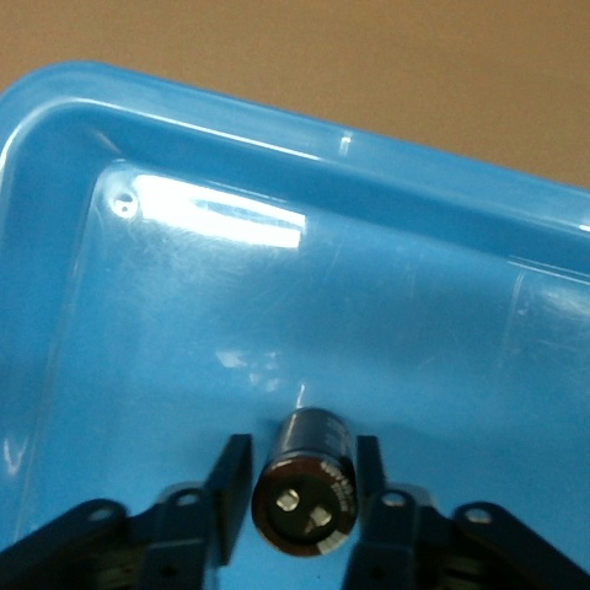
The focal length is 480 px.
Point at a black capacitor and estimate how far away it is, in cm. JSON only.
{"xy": [305, 503], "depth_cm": 13.5}
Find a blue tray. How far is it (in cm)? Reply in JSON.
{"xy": [184, 264], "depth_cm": 17.5}
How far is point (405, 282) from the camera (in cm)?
17.5
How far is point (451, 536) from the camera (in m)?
0.110
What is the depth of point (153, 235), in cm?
17.5
